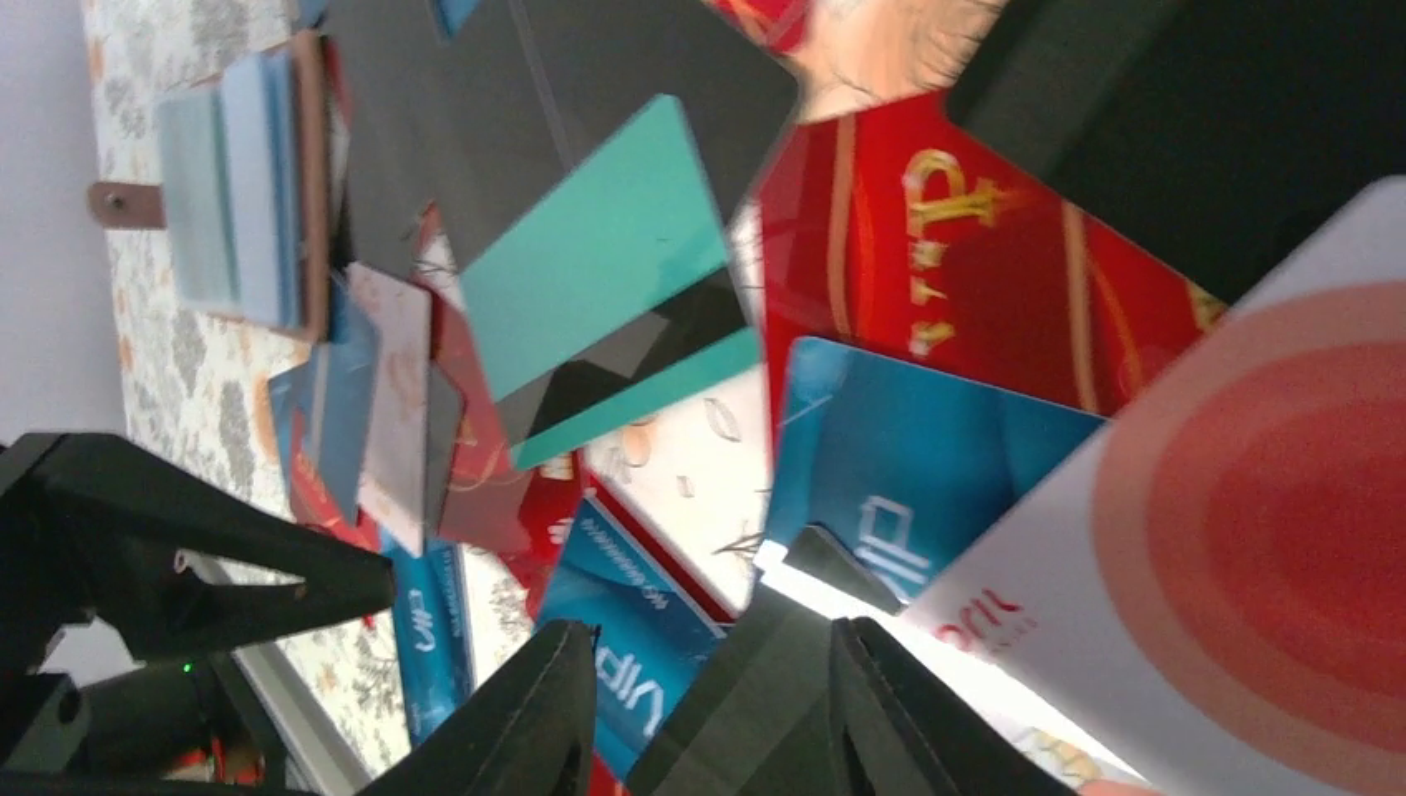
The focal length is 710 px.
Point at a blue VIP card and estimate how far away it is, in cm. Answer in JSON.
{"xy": [916, 451], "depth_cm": 10.7}
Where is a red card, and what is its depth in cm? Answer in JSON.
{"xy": [934, 264], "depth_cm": 10.3}
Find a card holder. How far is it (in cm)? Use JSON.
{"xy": [193, 206], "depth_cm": 30.8}
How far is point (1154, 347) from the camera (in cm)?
8.5
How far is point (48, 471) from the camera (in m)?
0.160
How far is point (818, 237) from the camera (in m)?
0.115
